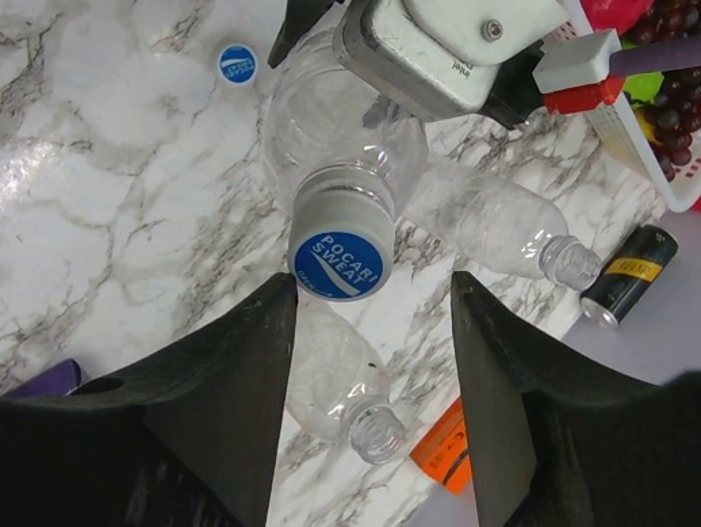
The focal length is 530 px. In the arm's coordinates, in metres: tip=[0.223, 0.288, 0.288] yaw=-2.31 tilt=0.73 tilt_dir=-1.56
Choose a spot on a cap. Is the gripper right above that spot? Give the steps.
Cap: at (343, 232)
Going straight down, the gripper lands at: (369, 282)
Offset right in the picture ≈ -0.007 m
Offset up in the picture ≈ 0.017 m
Picture right, in the arm's axes = (cos(yaw), sin(yaw)) = (cos(-2.31), sin(-2.31)) = (-0.674, -0.739)
Picture up, in the arm's axes = (-sin(yaw), cos(yaw)) = (0.739, -0.674)
Move = offset right × picture right + offset up × picture up = -0.007 × (-0.674, -0.739) + 0.017 × (0.739, -0.674) = (0.017, -0.006) m
New position = tip + move = (0.223, 0.288) + (0.017, -0.006) = (0.240, 0.282) m
Length of the move = √(0.017² + (-0.006)²) = 0.018 m
Lined up (within 0.02 m)? 0.018 < 0.02, so yes
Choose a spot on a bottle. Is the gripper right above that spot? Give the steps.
Bottle: at (500, 224)
Going straight down, the gripper lands at: (369, 282)
Offset right in the picture ≈ 0.176 m
Offset up in the picture ≈ -0.071 m, ignoring height (the point only appears above the landing spot because of the viewpoint)
Picture right, in the arm's axes = (cos(yaw), sin(yaw)) = (cos(-2.31), sin(-2.31)) = (-0.674, -0.739)
Picture up, in the arm's axes = (-sin(yaw), cos(yaw)) = (0.739, -0.674)
Move = offset right × picture right + offset up × picture up = 0.176 × (-0.674, -0.739) + (-0.071) × (0.739, -0.674) = (-0.171, -0.082) m
New position = tip + move = (0.223, 0.288) + (-0.171, -0.082) = (0.052, 0.206) m
Length of the move = √((-0.171)² + (-0.082)²) = 0.190 m
Lined up (within 0.02 m)? 0.190 ≥ 0.02, so no
